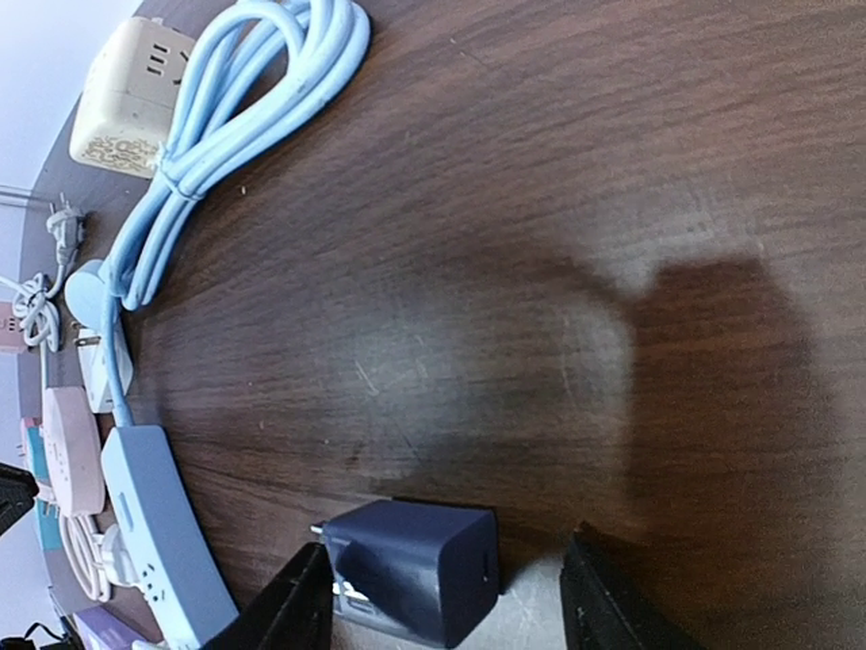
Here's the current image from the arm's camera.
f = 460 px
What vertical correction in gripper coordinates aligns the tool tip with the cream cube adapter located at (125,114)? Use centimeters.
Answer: 10.7cm up
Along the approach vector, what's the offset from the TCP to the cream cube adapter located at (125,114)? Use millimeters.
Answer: approx. 104mm
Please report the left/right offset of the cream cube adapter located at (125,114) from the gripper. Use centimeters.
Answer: 13.1cm left
